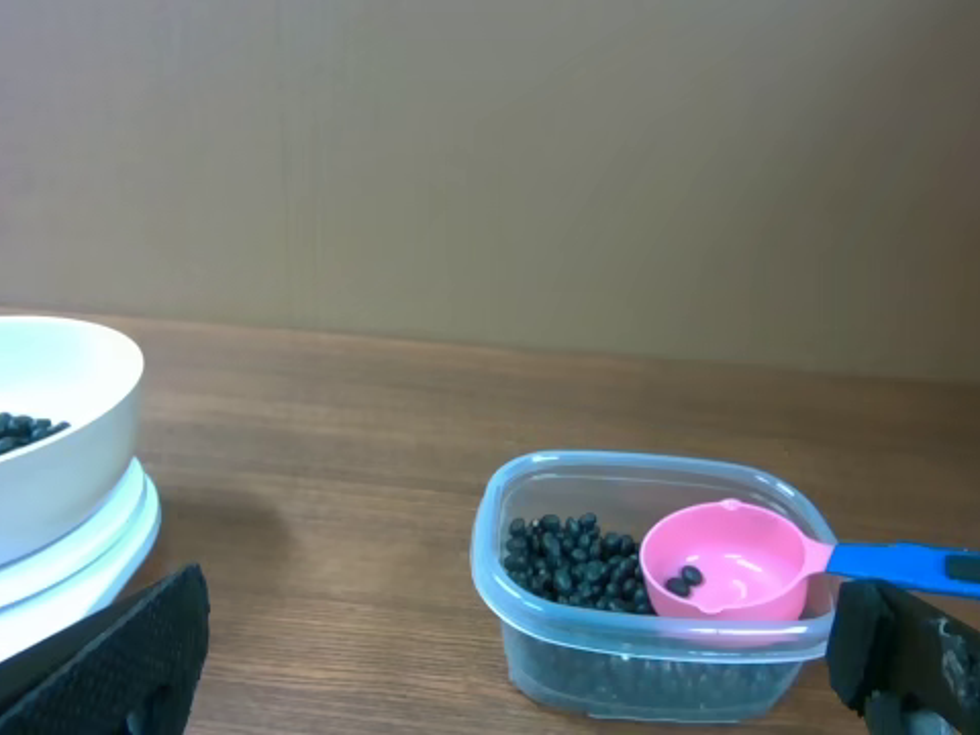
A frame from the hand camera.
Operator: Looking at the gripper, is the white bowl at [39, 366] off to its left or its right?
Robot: left
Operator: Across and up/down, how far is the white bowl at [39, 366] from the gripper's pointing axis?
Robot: 0.277 m left, 0.082 m down
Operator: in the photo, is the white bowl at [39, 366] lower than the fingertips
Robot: no
